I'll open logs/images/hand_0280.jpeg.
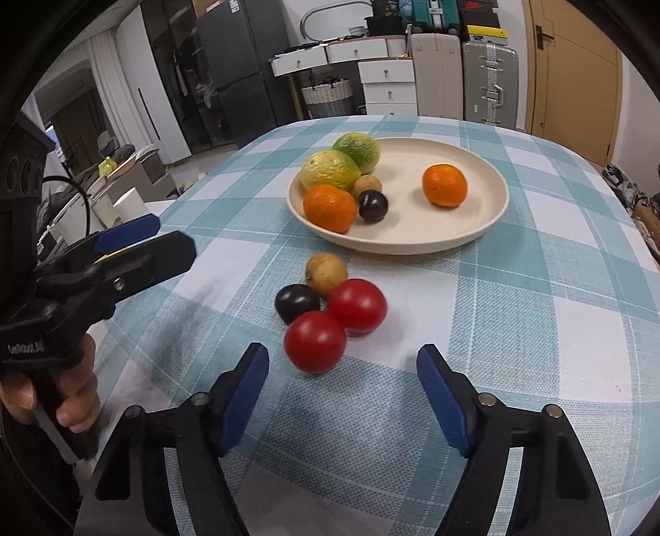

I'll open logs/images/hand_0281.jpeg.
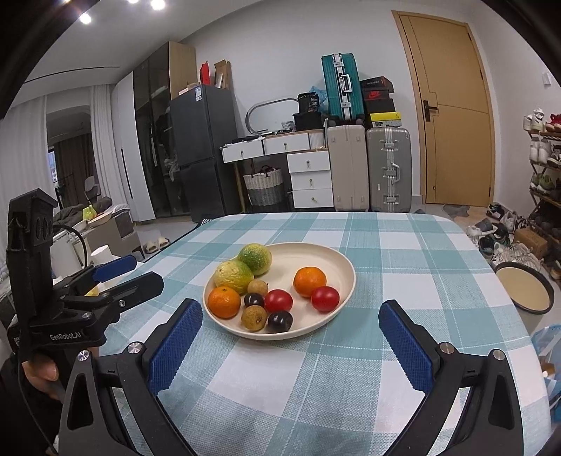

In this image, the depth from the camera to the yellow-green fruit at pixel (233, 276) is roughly 10.7in.
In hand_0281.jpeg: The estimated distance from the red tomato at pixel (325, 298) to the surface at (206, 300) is 5.9in.
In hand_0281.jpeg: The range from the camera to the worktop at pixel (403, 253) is 13.3in.
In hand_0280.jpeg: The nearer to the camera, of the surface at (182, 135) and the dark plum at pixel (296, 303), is the dark plum at pixel (296, 303).
